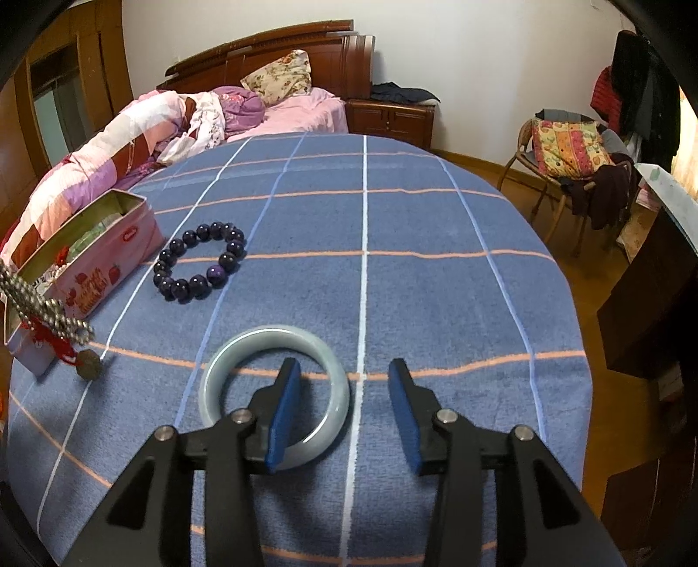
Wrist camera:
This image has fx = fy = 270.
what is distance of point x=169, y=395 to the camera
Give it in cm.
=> 12.1
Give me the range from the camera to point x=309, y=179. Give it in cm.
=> 25.9
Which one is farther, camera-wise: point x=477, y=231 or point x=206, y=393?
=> point x=477, y=231
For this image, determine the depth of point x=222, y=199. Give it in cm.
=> 25.0
